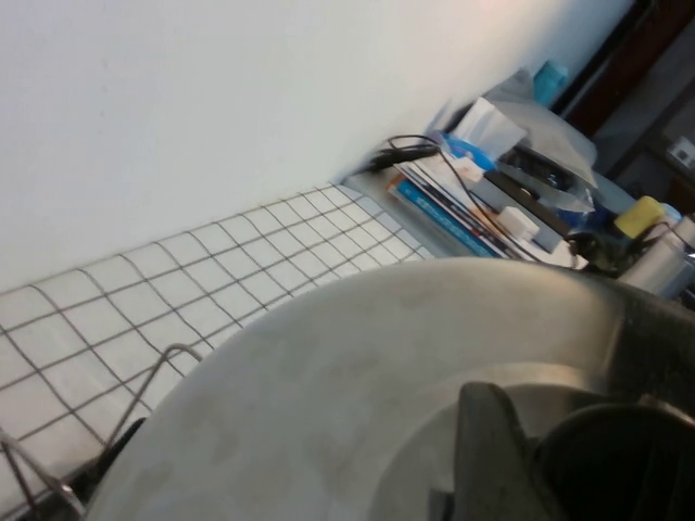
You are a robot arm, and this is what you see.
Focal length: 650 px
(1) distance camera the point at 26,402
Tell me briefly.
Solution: 46.4cm.
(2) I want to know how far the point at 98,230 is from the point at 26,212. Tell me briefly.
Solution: Somewhere around 9.9cm.
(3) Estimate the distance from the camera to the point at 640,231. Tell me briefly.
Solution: Maybe 128.5cm.
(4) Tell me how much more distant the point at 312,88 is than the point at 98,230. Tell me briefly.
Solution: It's 13.7cm farther away.
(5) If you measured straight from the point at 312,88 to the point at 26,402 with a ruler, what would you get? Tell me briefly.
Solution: It's about 42.6cm.
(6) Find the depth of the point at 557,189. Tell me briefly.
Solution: Maybe 124.8cm.
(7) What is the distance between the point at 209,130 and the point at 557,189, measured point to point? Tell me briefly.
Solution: Roughly 83.2cm.
